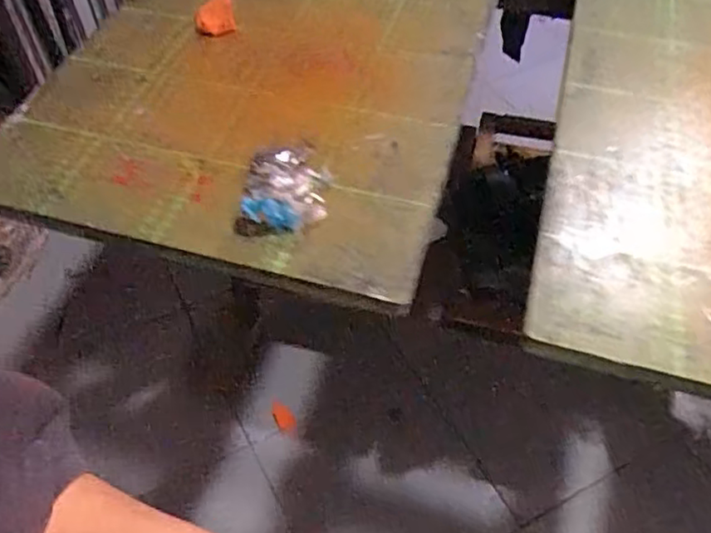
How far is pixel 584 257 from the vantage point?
484 millimetres

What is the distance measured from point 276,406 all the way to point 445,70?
0.896m

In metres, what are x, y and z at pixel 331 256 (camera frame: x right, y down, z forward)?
(-0.018, -0.008, 0.469)

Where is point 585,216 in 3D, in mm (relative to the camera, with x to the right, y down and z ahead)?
(178, -39, 504)

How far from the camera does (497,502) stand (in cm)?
127.4

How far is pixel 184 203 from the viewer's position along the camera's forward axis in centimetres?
51.2

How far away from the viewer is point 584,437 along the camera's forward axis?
124.9 centimetres

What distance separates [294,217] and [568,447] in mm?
986

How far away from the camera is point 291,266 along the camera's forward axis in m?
0.463

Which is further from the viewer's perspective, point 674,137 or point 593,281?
point 674,137

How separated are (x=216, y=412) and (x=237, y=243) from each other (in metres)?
0.752

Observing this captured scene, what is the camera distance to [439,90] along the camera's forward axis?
2.250ft

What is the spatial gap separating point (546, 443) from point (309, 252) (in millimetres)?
953

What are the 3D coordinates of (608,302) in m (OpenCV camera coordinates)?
(0.180, 0.026, 0.466)

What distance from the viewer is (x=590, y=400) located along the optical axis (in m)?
1.223

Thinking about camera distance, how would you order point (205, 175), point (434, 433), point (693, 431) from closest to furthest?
point (205, 175) < point (693, 431) < point (434, 433)

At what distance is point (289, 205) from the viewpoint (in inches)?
18.70

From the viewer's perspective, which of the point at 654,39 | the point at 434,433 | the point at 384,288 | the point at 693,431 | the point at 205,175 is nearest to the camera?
the point at 384,288

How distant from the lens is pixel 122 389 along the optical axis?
1.172 m

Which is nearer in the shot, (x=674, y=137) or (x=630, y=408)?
(x=674, y=137)

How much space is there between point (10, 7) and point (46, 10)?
0.097 metres

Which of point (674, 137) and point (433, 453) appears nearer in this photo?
point (674, 137)

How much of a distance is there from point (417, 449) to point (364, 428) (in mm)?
116
